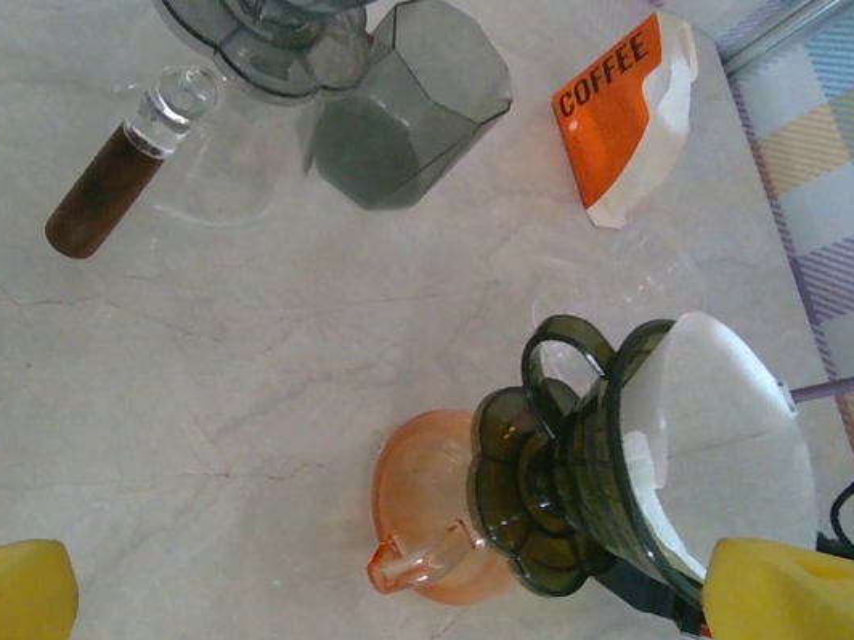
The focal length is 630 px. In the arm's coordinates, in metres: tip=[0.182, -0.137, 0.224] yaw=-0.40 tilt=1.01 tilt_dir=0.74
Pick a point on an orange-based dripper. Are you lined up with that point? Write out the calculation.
Orange-based dripper: at (431, 550)
Where the gripper would land if lowered straight down: (102, 604)
Gap right in the picture: about 0.120 m
Gap up in the picture: about 0.021 m
Picture right, in the arm's axes = (cos(yaw), sin(yaw)) = (cos(-0.40), sin(-0.40)) = (0.921, -0.389)
Picture up, in the arm's axes = (-sin(yaw), cos(yaw)) = (0.389, 0.921)
Move = gap right * picture right + gap up * picture up = 0.120 * (0.921, -0.389) + 0.021 * (0.389, 0.921) = (0.119, -0.027) m
Goal = tip + move = (0.182, -0.137) + (0.119, -0.027) = (0.301, -0.164) m
Distance to move = sqrt(0.119^2 + (-0.027)^2) = 0.122 m
Lined up (within 0.02 m)? 0.122 >= 0.02, so no
